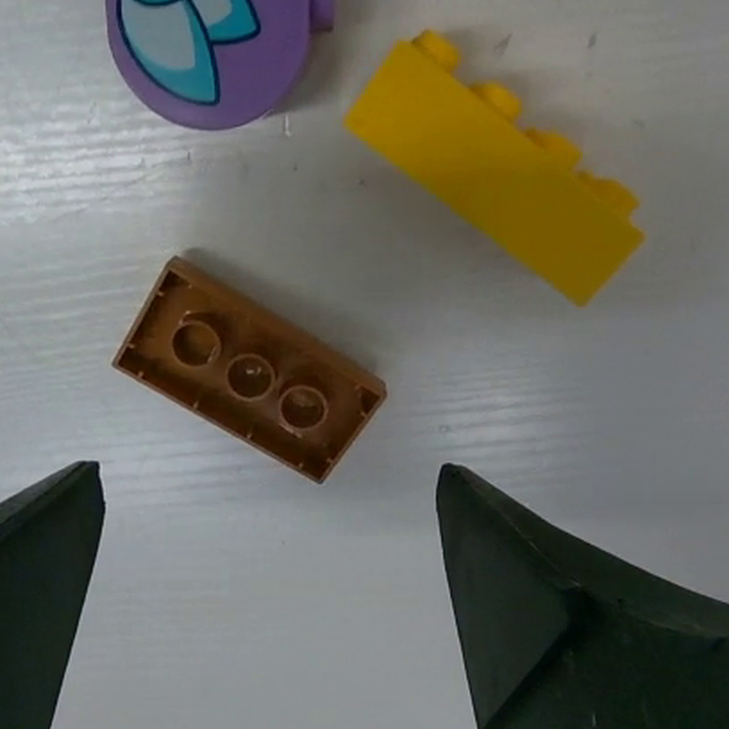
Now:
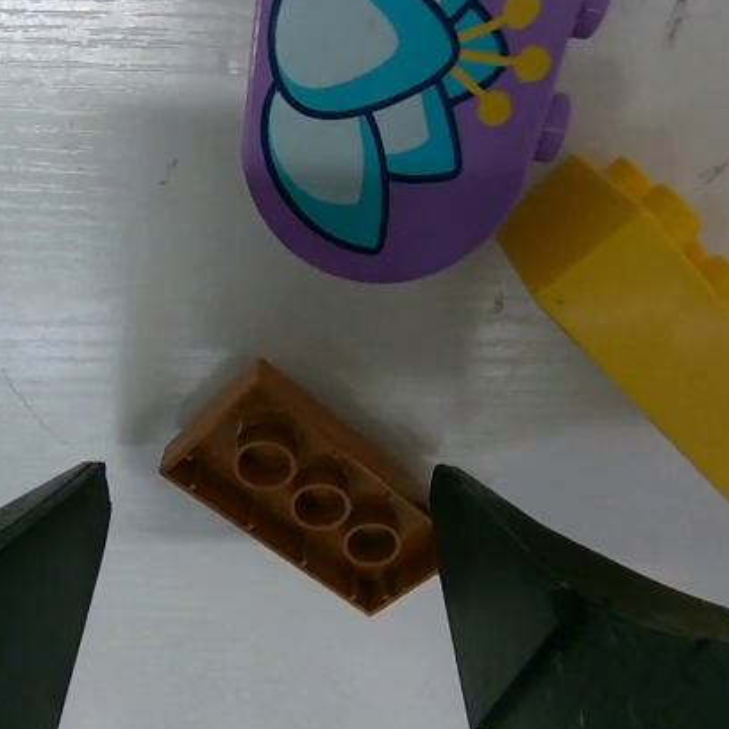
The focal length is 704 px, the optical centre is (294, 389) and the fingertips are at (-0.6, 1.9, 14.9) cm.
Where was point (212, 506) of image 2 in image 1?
[159, 389]
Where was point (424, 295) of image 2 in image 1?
[303, 184]
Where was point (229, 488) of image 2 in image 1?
[174, 376]
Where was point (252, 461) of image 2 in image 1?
[184, 343]
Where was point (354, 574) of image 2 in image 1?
[300, 446]
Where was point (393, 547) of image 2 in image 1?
[322, 408]
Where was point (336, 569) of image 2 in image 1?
[282, 441]
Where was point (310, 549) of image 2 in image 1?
[255, 425]
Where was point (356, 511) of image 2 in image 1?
[284, 381]
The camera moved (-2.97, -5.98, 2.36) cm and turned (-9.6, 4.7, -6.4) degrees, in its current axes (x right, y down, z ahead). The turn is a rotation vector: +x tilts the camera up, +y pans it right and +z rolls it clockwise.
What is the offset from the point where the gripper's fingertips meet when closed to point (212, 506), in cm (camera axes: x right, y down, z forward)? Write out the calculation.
In image 1: (159, 389)
Lens distortion: small
With the camera's turn undone = (159, 389) rotated by (9.6, -4.7, 6.4) degrees = (103, 250)
Disparity in y = 250 - 506 = -256 px
Pixels from centre = 250 - 389 = -139 px
Depth = (focal length * move down - pixels from centre * move ahead) / disparity = (704 * (-5.98) - (-139) * 2.36) / (-256) = (-4209.92 - (-328.04)) / (-256) = -3881.88 / (-256) = 15.2 cm
Right of the camera = (x - centre x) * depth / focal length = (212 - 294) * 15.2 / 704 = -1.8 cm
Down from the camera = (y - centre y) * depth / focal length = (506 - 389) * 15.2 / 704 = 2.5 cm
Offset = (right, down, depth) - fingertips = (-1.8, 2.5, 15.2) - (-0.6, 1.9, 14.9) = (-1.2, 0.6, 0.3) cm
Would the fingertips close on that exact spot? yes
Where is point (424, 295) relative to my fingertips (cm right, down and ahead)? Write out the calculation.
In image 1: (303, 184)
Lens distortion: small
With the camera's turn undone = (303, 184) rotated by (9.6, -4.7, 6.4) degrees = (275, 47)
Disparity in y = 47 - 295 = -248 px
Pixels from centre = 47 - 389 = -342 px
Depth = (focal length * move down - pixels from centre * move ahead) / disparity = (704 * (-5.98) - (-342) * 2.36) / (-248) = (-4209.92 - (-807.12)) / (-248) = -3402.8 / (-248) = 13.7 cm
Right of the camera = (x - centre x) * depth / focal length = (424 - 294) * 13.7 / 704 = 2.5 cm
Down from the camera = (y - centre y) * depth / focal length = (295 - 389) * 13.7 / 704 = -1.8 cm
Offset = (right, down, depth) - fingertips = (2.5, -1.8, 13.7) - (-0.6, 1.9, 14.9) = (3.1, -3.7, -1.2) cm
Would the fingertips close on that exact spot? no
